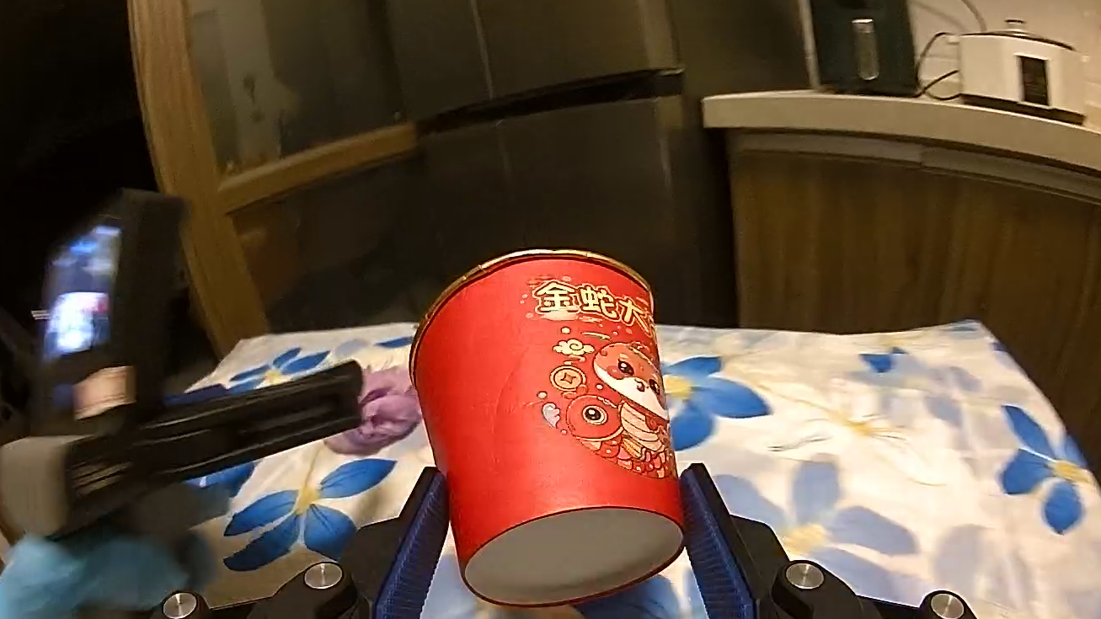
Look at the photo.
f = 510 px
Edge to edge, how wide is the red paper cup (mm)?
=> My estimate is 56 millimetres.
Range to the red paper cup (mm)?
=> About 114 millimetres from the camera.
